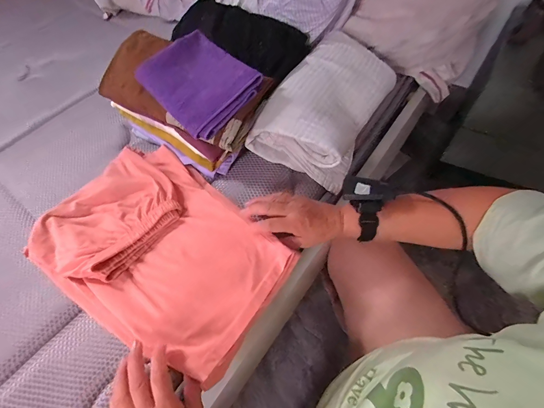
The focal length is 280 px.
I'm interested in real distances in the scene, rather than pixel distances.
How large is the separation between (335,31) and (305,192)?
30.6cm

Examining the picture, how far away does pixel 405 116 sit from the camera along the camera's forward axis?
0.718 metres

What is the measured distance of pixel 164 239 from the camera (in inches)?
17.18

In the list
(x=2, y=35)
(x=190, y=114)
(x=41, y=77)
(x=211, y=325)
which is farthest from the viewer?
(x=2, y=35)

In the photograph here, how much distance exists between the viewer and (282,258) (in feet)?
1.332

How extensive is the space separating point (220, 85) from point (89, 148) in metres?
0.328

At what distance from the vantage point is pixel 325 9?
18.36 inches

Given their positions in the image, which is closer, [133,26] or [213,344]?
[213,344]

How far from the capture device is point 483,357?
0.820 ft

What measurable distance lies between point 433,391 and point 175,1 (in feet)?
3.168

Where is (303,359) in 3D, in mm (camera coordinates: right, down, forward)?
(86, 431, 765)

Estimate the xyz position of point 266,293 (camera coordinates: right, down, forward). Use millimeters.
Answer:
(-7, 129, 397)

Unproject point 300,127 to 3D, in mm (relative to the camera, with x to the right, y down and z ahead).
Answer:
(44, -119, 427)

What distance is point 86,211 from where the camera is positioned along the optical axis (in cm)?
46.5

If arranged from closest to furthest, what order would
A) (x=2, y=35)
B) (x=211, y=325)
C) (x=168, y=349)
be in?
(x=168, y=349), (x=211, y=325), (x=2, y=35)

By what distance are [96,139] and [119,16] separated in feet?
1.699

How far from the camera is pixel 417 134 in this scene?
75.1 centimetres

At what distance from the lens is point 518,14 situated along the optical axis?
0.567m

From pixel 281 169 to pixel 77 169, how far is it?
409 millimetres

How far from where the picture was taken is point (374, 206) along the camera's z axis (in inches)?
14.97

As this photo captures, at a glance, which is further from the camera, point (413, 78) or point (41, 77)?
point (41, 77)

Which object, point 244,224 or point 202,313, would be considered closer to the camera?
point 202,313
